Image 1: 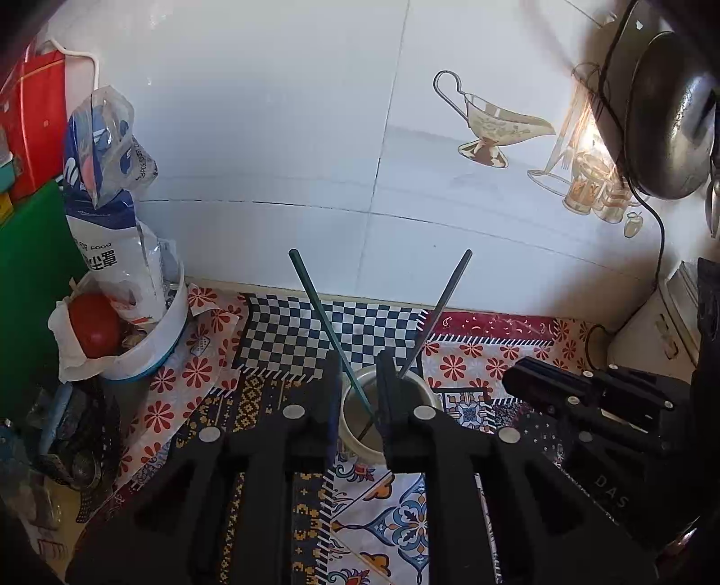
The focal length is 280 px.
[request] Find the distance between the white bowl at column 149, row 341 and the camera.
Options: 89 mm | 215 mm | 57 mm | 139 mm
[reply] 215 mm
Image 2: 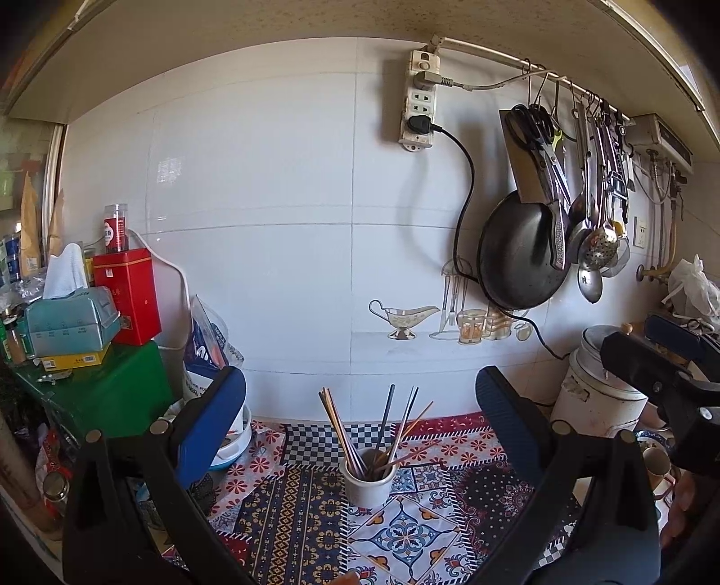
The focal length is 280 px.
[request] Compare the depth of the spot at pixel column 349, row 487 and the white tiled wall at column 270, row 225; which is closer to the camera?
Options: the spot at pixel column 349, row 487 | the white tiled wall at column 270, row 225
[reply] the spot at pixel column 349, row 487
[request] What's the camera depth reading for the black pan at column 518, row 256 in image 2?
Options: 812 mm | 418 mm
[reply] 418 mm
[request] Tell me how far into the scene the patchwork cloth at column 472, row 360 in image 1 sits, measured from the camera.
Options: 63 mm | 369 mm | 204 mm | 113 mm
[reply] 369 mm
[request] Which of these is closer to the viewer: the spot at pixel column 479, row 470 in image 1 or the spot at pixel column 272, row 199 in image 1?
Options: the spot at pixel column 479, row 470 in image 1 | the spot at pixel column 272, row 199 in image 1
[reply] the spot at pixel column 479, row 470 in image 1
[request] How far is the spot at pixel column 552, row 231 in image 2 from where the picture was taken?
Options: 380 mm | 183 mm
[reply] 380 mm
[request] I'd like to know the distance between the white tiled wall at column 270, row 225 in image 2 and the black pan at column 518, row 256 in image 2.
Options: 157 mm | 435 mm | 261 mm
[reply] 435 mm
